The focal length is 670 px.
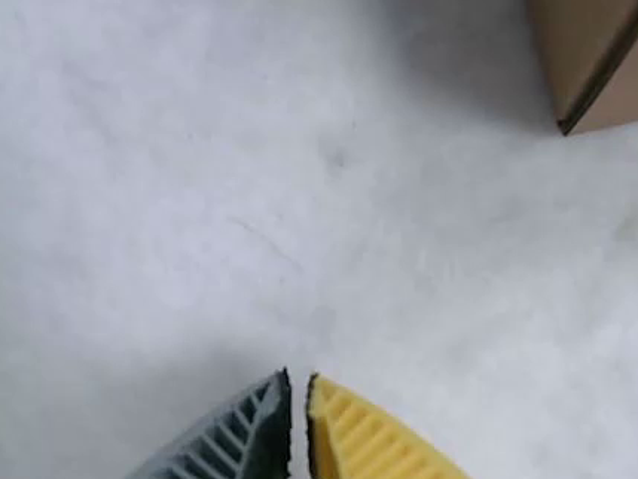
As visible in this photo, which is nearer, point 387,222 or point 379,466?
point 379,466

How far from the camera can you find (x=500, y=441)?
0.481 feet

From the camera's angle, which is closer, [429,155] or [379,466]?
[379,466]

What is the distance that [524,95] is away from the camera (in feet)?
0.547

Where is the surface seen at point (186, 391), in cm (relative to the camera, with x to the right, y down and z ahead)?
(-3.2, 3.7, 16.2)

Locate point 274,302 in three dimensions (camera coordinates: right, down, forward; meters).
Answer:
(-0.011, 0.015, 0.163)

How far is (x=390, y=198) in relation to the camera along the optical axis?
164 mm

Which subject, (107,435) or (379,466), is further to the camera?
(107,435)

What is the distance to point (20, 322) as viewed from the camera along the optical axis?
0.175m

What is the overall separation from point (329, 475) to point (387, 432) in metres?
0.012

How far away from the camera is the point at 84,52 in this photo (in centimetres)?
18.8

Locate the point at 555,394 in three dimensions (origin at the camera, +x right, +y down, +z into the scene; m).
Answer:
(0.053, 0.035, 0.147)

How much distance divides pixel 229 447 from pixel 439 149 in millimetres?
89

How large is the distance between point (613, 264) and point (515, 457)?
4.9cm

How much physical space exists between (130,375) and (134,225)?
3.8 cm

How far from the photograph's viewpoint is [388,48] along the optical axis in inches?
6.80

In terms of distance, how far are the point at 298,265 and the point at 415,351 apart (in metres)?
0.035

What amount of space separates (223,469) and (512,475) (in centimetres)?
7.1

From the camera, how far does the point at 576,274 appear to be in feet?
0.499

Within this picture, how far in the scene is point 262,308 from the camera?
0.164 meters

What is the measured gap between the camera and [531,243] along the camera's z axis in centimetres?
15.5
